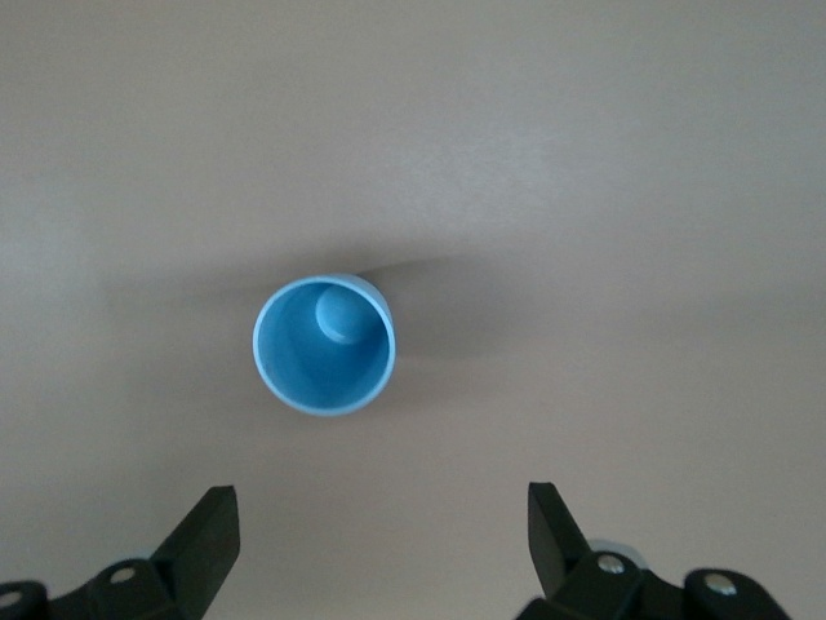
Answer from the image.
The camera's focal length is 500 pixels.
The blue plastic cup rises 10.3 centimeters from the table.
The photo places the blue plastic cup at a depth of 36.8 centimeters.
